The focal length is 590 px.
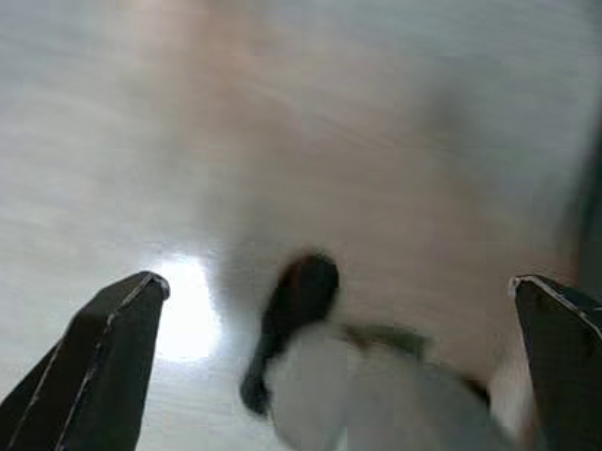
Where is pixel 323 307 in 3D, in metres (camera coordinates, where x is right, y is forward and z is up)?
(0.022, 0.580, -0.080)

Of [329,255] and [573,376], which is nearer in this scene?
[573,376]

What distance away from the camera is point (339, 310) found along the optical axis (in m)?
0.60

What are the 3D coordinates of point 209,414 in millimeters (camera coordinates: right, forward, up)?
(-89, 575, -183)

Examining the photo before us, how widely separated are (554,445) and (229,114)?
48.9 centimetres

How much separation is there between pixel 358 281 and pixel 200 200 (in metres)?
0.17

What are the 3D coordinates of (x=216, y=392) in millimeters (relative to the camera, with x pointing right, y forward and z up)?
(-82, 575, -162)

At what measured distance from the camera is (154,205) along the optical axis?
0.55 metres

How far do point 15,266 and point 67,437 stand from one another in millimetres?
518

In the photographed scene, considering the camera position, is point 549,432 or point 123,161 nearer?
point 549,432

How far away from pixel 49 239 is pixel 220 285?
161 mm

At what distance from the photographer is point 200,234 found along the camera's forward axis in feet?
1.84

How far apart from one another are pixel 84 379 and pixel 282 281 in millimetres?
512

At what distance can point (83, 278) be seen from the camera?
0.55 m

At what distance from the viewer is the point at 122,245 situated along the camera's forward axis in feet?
1.81

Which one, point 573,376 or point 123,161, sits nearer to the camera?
point 573,376

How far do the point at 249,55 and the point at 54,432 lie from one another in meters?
0.52

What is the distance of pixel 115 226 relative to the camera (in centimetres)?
54.8

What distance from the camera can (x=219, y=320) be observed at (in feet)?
1.87

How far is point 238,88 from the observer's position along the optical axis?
1.812 ft

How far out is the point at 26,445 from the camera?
0.07m
